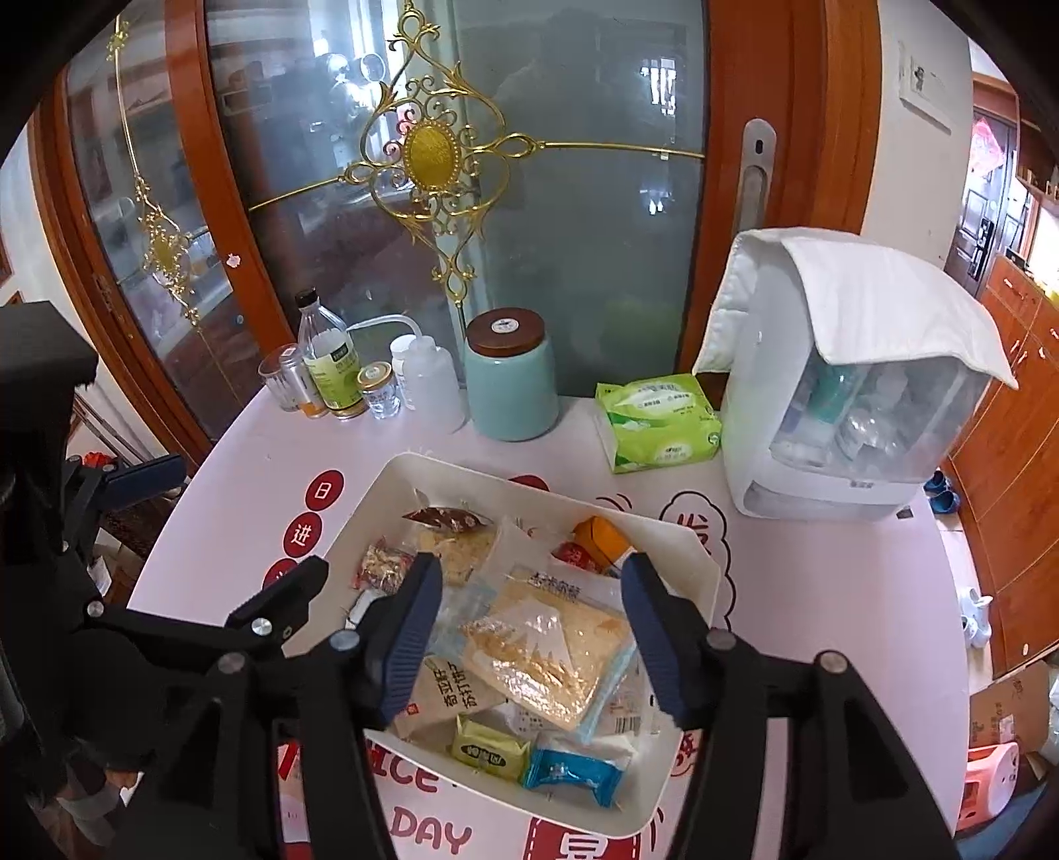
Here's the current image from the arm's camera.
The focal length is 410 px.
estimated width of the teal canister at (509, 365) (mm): 101
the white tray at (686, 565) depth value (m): 0.329
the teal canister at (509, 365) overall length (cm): 15.8
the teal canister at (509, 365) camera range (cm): 41.6
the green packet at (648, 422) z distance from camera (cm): 41.9
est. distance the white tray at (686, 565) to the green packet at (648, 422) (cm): 16.0
